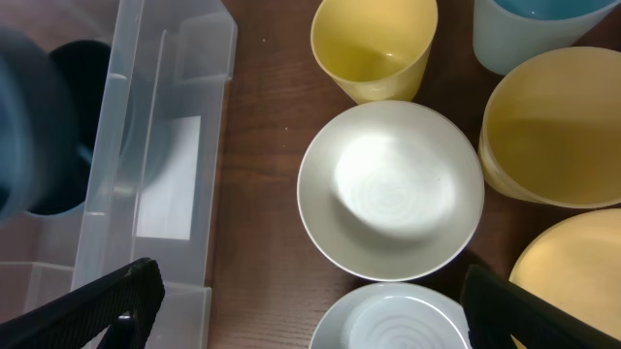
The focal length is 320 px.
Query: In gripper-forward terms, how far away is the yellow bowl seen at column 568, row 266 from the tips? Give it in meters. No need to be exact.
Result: Looks like 0.09 m.
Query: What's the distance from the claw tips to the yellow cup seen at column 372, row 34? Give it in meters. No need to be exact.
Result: My estimate: 0.21 m.
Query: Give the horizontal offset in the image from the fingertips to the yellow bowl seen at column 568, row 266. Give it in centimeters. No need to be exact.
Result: Around 17 cm to the right.
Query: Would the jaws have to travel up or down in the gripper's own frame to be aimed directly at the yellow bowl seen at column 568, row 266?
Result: You'd move down.
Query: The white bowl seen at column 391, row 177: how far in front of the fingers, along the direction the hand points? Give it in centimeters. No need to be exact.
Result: Close to 15 cm.
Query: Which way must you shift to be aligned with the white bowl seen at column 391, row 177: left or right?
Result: Right, as far as I can tell.
